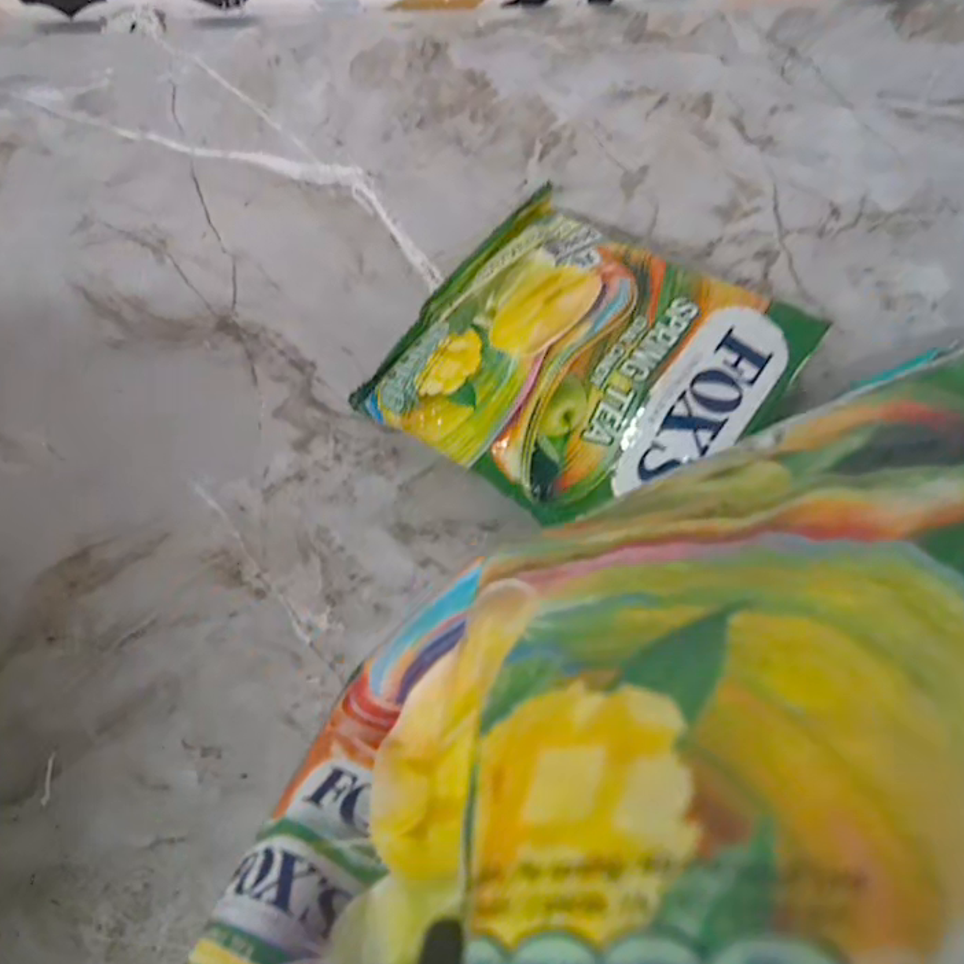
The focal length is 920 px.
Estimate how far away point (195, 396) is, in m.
0.414
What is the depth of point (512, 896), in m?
0.073
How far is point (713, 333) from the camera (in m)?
0.361
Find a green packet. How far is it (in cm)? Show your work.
Location: (576, 368)
Endpoints: (512, 496), (660, 255)
Apparent size = sqrt((660 - 512)^2 + (496 - 255)^2) = 283 px
True size: about 11.4 cm
Distance from the camera = focal length * true size / apparent size = 920 * 11.4 / 283 = 37.1 cm
